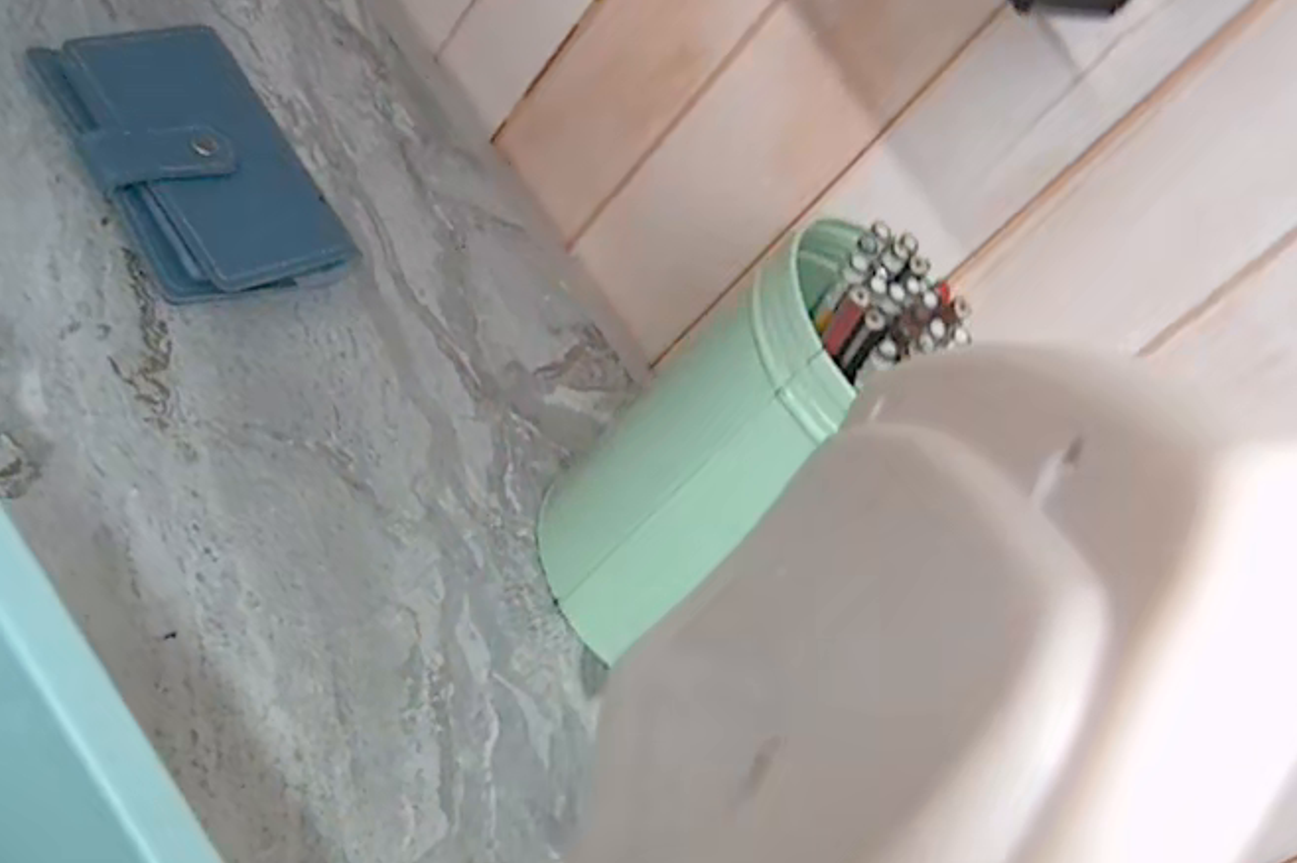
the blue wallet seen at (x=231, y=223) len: 10.8 cm
